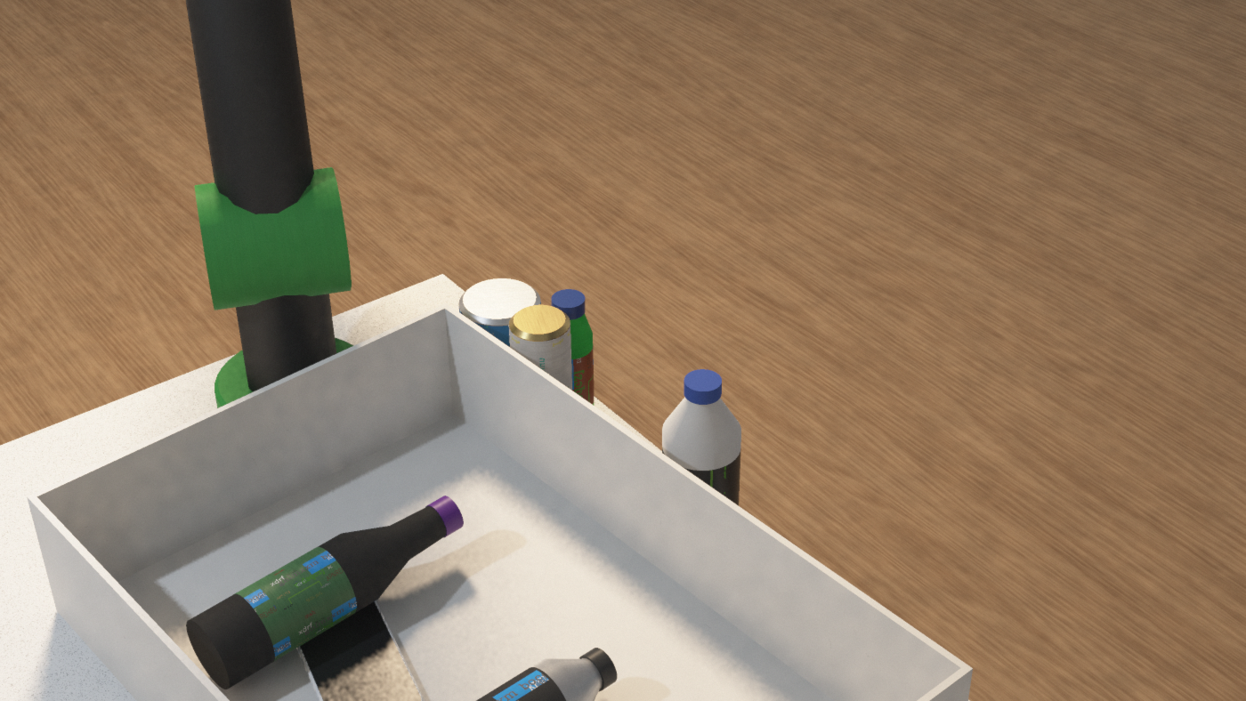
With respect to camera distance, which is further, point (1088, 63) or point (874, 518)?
point (1088, 63)

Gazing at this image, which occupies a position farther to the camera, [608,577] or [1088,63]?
[1088,63]

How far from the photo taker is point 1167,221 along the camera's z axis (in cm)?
362.5

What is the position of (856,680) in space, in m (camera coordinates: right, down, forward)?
(0.172, 0.244, 1.311)

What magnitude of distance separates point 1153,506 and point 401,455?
1.690m

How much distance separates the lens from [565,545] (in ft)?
4.890

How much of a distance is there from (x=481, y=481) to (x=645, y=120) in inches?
99.35

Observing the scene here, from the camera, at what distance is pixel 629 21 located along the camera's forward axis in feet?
14.509

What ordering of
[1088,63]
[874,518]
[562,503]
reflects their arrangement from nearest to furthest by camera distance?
[562,503] < [874,518] < [1088,63]

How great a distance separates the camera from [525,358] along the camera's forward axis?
1528 millimetres

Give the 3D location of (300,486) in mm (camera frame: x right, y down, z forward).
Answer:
(-281, 118, 1550)

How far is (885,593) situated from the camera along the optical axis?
8.965 ft

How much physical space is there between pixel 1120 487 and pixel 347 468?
1731mm

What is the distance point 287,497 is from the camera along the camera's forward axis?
5.067ft

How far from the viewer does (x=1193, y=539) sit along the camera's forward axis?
2829 millimetres

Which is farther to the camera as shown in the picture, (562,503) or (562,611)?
(562,503)

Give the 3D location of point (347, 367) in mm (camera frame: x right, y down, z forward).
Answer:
(-236, 15, 1526)

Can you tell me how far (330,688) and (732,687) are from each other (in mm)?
306

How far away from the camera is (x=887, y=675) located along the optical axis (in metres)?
1.279

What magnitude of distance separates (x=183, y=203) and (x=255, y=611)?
2510mm

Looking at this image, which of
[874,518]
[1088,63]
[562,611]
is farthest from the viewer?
[1088,63]

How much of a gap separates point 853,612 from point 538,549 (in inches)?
12.39

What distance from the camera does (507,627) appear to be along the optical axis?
1.411 meters
